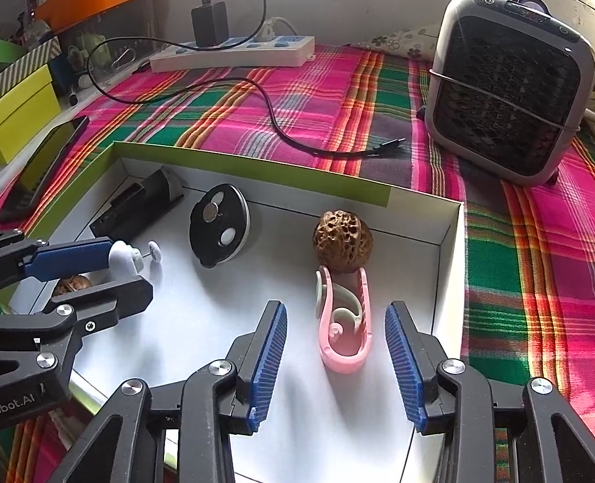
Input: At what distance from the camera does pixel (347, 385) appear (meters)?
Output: 0.119
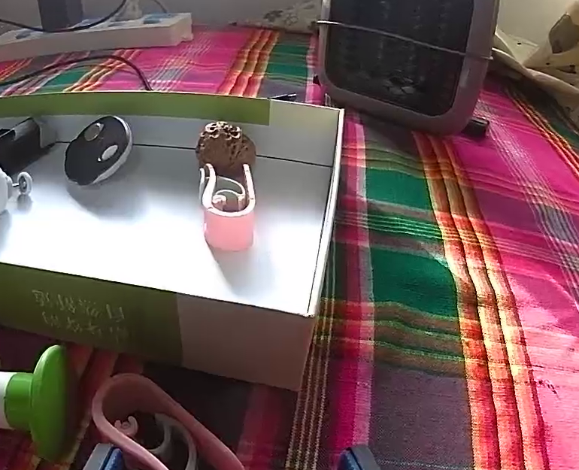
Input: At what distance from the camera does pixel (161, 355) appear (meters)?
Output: 0.138
